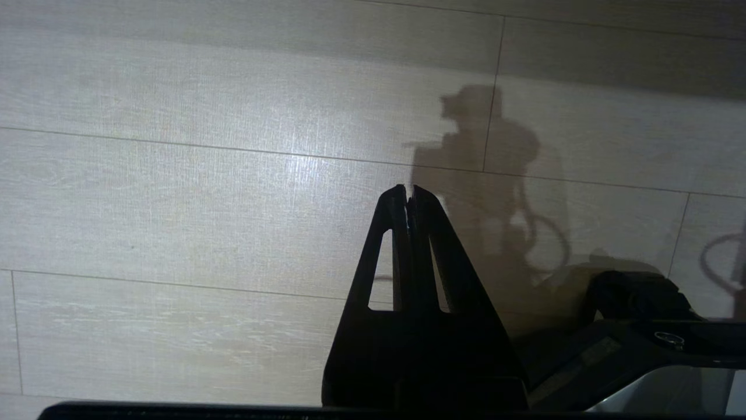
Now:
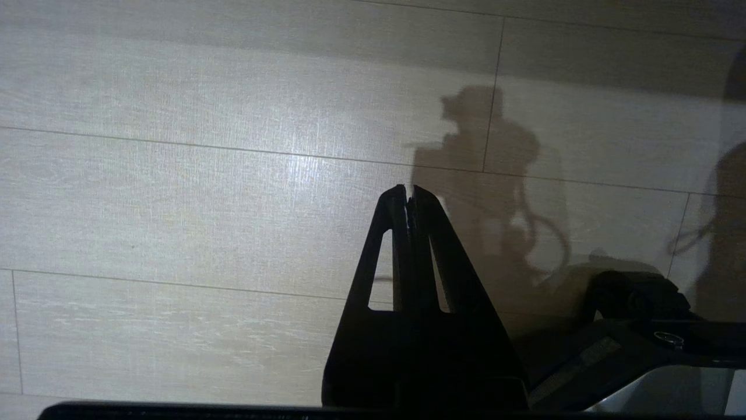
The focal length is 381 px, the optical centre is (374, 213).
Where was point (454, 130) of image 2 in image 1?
[454, 130]
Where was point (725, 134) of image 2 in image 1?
[725, 133]
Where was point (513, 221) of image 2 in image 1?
[513, 221]
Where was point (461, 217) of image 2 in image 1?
[461, 217]
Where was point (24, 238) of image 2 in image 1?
[24, 239]
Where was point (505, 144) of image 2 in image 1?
[505, 144]
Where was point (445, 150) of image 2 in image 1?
[445, 149]
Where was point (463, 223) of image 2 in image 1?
[463, 223]
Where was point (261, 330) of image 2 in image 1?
[261, 330]
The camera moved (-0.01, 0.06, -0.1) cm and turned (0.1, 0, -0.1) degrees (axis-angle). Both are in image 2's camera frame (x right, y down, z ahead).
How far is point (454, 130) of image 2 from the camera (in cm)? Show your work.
Same point in image 1: (454, 130)
Lens distortion: small
With the camera's turn undone = (454, 130) rotated by (-0.1, 0, 0.1) degrees = (454, 131)
Shift in y = 131 − 130 = 1 px, too small to triangulate
Estimated depth ≈ 49.7 cm
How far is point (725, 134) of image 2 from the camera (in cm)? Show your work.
Same point in image 1: (725, 133)
Lens distortion: small
With the camera's turn undone = (725, 133) rotated by (-0.1, 0, 0.1) degrees = (725, 134)
Shift in x = 725 − 725 = 0 px, too small to triangulate
Estimated depth ≈ 49.7 cm
